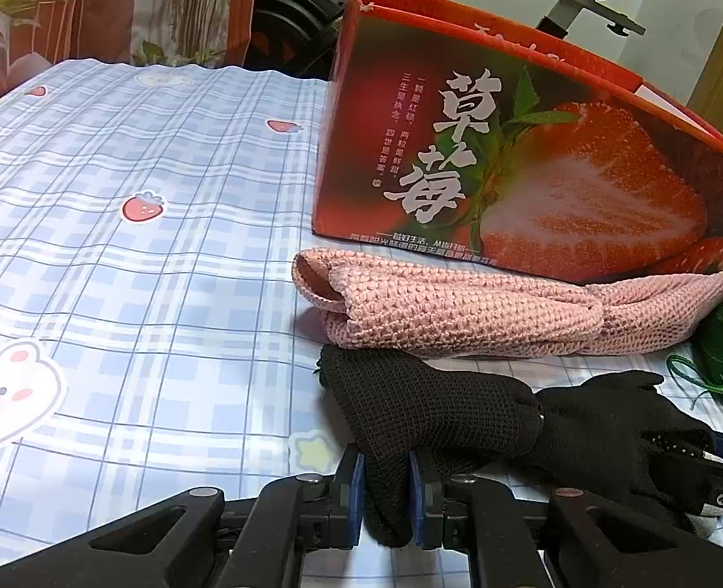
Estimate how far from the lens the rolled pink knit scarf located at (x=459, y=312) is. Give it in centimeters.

roughly 17.2 centimeters

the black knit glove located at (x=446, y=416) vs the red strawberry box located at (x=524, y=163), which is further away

the red strawberry box

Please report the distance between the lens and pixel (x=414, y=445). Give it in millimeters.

roughly 145 millimeters

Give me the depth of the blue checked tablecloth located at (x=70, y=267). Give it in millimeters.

roughly 210 millimeters

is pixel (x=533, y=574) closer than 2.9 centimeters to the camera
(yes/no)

no

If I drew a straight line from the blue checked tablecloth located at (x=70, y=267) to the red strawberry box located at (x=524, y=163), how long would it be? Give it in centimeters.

roughly 23.7 centimeters

